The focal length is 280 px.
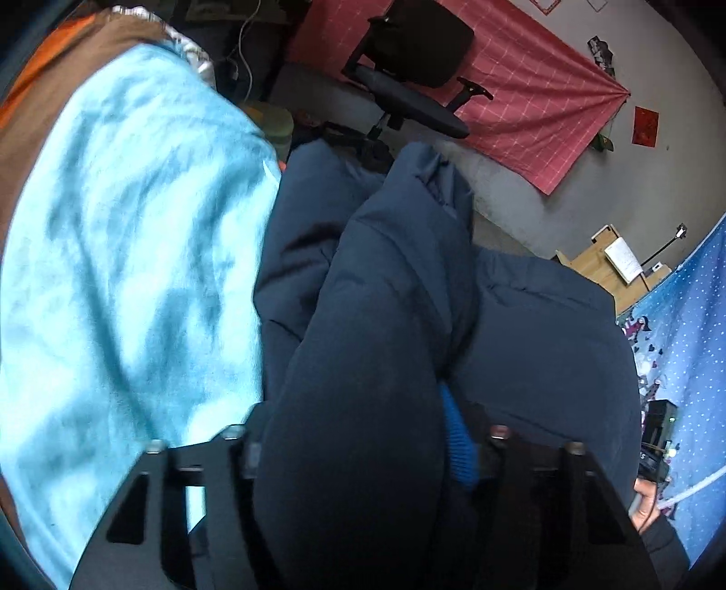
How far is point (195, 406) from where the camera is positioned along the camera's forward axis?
10.8cm

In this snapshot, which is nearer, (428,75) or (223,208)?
(223,208)

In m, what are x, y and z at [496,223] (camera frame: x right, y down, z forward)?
(0.978, -0.616, 1.847)

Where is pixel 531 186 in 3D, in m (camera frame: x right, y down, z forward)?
(1.160, -0.828, 1.557)

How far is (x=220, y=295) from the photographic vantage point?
127mm

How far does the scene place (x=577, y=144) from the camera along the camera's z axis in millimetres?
1182

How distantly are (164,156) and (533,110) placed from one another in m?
1.824

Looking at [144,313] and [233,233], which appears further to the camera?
[233,233]

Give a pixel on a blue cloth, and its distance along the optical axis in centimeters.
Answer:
(127, 282), 9.8 centimeters

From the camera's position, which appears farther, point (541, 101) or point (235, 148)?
point (541, 101)

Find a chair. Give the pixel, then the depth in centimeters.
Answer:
(409, 77), 97.7 centimeters

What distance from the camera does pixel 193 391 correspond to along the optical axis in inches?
4.32

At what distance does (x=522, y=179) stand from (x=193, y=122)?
1966 mm

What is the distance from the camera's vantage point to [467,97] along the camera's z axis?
0.947 m

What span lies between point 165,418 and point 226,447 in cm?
6.4

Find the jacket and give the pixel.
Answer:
(536, 336)

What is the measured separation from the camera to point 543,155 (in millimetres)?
1347

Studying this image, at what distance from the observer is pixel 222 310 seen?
0.413 feet

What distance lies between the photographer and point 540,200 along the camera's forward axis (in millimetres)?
1626

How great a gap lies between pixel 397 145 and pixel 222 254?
1622 mm
